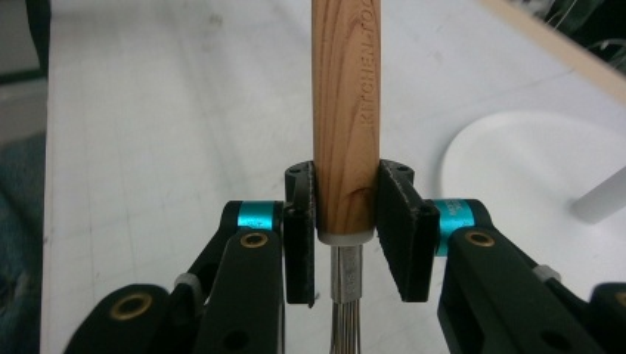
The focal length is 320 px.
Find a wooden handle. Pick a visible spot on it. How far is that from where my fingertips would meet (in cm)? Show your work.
Where the fingertips would meet: pixel (337, 195), depth ≈ 11.2 cm
Wooden handle: pixel (346, 18), depth ≈ 8.4 cm
Forward = object depth − fingertip depth = 8.4 − 11.2 = -2.8 cm
Right of the fingertips ≈ 0.0 cm
Down from the fingertips ≈ -4.8 cm
Distance = √(forward² + right² + down²) = √((-2.8)² + 0.0² + (-4.8)²) = 5.6 cm
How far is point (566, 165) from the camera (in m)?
0.25
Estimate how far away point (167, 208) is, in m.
0.22
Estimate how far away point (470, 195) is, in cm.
22.8
